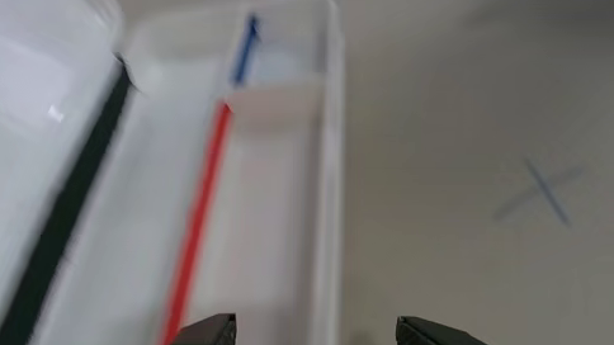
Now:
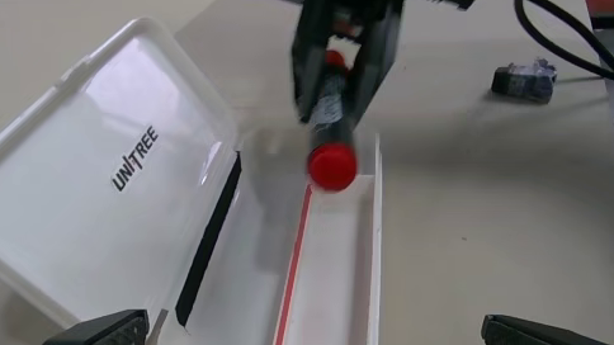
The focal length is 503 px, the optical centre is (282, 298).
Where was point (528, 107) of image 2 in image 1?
out of view
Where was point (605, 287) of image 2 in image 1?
out of view
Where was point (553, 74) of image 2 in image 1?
out of view
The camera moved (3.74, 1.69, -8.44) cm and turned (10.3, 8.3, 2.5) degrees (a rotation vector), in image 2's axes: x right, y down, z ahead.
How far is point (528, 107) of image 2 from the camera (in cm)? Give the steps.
In image 1: out of view, so can't triangulate
Depth by eye ≈ 32.7 cm
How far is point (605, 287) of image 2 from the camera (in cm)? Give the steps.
In image 1: out of view, so can't triangulate
Depth by eye ≈ 21.7 cm
